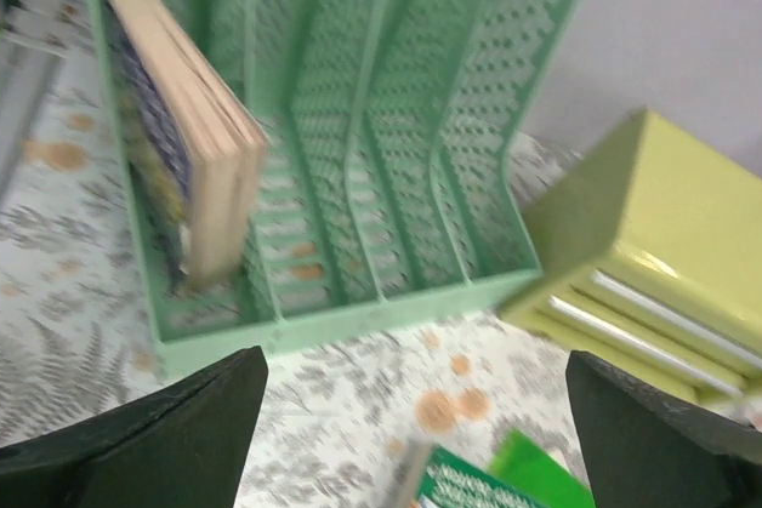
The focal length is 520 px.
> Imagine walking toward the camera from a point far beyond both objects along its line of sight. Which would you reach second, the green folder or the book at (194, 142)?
the book
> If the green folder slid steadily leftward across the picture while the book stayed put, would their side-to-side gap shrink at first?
yes
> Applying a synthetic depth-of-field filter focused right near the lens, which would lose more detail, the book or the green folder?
the green folder
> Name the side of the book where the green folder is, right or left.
right
